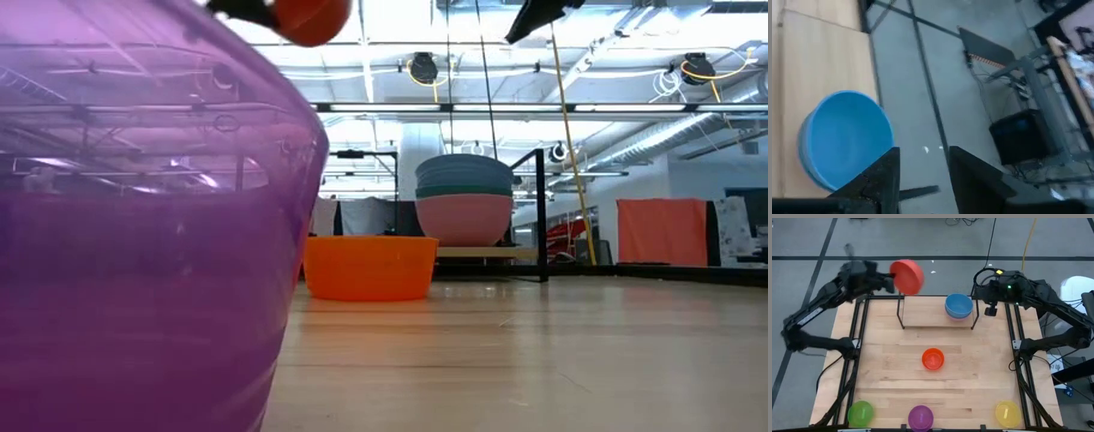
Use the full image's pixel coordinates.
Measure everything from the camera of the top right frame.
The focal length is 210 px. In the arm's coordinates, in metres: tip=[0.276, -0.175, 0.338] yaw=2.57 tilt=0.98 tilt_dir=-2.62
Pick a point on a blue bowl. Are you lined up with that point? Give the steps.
Blue bowl: pixel (846, 141)
Where the gripper would land, going straight down: (796, 204)
Error right in the image ≈ 0.047 m
Error up in the image ≈ 0.101 m
Image right, in the arm's axes = (cos(yaw), sin(yaw)) = (cos(2.57), sin(2.57)) = (-0.841, 0.541)
Image up, in the arm's axes = (-sin(yaw), cos(yaw)) = (-0.541, -0.841)
Move = error right · image right + error up · image up = 0.047 · (-0.841, 0.541) + 0.101 · (-0.541, -0.841) = (-0.094, -0.060) m
Target = tip + move = (0.276, -0.175) + (-0.094, -0.060) = (0.182, -0.235) m
Length of the move = √((-0.094)² + (-0.060)²) = 0.112 m
Lined up (within 0.02 m)? 0.112 ≥ 0.02, so no
